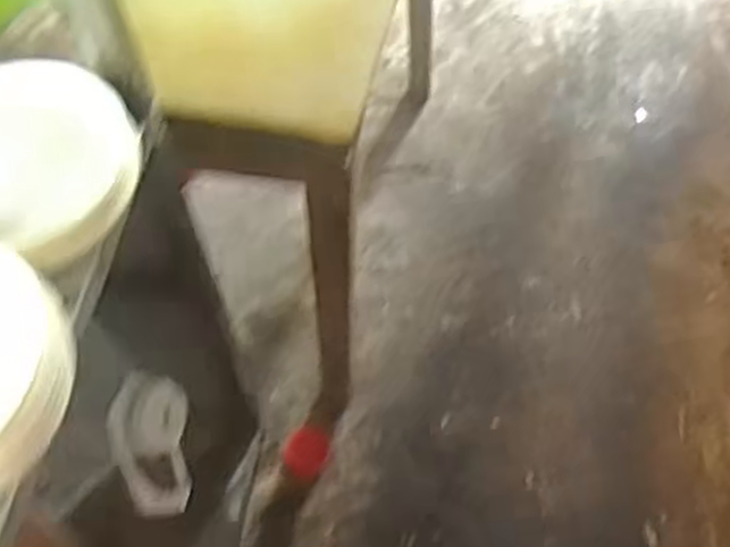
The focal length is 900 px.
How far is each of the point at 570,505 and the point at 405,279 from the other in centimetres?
44.9

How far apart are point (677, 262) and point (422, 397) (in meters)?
0.508

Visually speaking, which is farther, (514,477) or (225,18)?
(514,477)

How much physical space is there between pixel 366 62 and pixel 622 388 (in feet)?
2.671

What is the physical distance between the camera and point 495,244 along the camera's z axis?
5.218 ft

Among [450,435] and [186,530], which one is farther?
[450,435]

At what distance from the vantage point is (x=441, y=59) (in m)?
1.816

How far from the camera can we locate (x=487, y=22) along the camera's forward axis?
1902 millimetres

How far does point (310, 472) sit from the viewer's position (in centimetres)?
139.8

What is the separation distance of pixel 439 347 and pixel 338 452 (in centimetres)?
24.2

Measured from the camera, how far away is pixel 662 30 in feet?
6.070

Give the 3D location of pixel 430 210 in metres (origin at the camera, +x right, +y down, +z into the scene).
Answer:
(0.121, -0.116, 1.631)

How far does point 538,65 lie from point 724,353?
0.696 m

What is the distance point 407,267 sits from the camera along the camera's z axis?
156.7cm

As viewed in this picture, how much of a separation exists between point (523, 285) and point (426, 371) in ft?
0.751

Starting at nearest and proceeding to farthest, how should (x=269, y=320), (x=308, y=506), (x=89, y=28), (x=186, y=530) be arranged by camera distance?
(x=89, y=28)
(x=186, y=530)
(x=308, y=506)
(x=269, y=320)

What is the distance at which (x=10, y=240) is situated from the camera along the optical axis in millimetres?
688

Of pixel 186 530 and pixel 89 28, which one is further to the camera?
pixel 186 530

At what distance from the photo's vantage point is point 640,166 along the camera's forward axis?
1.686 m

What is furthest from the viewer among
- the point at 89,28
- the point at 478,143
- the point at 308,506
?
the point at 478,143

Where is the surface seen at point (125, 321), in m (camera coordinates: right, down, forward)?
(-0.284, 0.055, 1.101)

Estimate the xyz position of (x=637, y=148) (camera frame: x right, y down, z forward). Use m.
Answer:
(0.529, -0.244, 1.711)

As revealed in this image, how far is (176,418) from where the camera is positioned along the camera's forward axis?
3.246 ft
